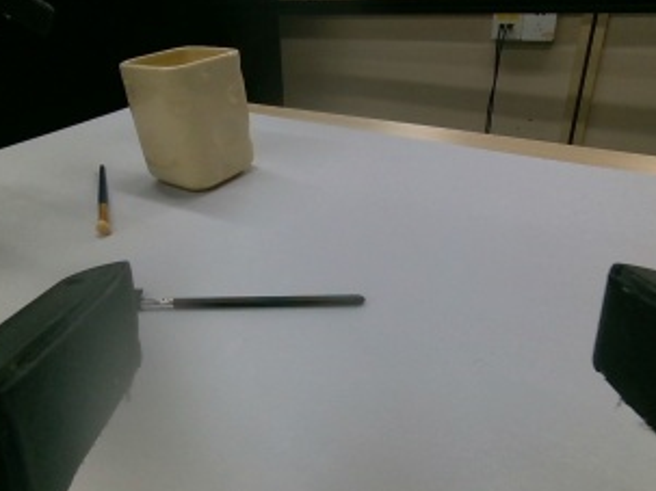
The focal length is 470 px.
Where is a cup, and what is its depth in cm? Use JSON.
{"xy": [182, 81], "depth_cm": 36.9}
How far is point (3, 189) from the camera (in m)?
0.469
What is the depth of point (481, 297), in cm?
27.1
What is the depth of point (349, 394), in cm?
22.0
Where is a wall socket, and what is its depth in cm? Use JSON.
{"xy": [531, 27], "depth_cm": 129.8}
